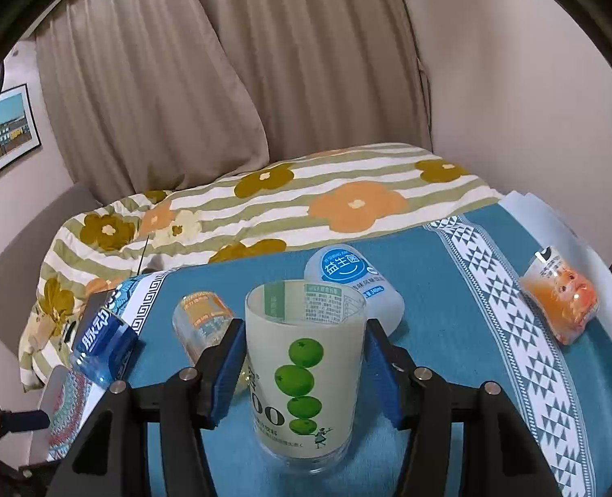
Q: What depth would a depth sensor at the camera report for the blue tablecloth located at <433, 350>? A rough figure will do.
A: Maybe 18 cm.
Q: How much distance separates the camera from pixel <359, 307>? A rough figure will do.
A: 11 cm from the camera.
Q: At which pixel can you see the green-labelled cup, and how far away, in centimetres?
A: <304, 374>, 9 cm
